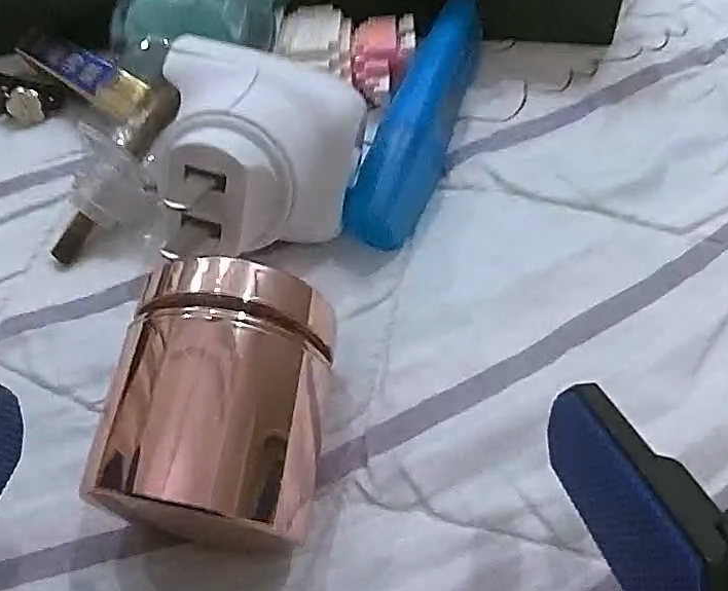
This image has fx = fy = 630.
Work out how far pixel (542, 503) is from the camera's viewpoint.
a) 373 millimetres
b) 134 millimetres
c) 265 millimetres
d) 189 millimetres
b) 134 millimetres
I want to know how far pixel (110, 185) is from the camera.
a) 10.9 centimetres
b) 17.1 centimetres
b) 17.1 centimetres
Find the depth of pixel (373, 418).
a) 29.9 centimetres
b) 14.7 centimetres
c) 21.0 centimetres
b) 14.7 centimetres
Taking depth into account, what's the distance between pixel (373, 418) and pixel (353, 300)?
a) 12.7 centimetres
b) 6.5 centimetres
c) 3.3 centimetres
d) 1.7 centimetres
c) 3.3 centimetres
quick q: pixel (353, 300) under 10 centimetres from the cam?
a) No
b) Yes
a) No
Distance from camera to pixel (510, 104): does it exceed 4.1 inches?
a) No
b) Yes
b) Yes
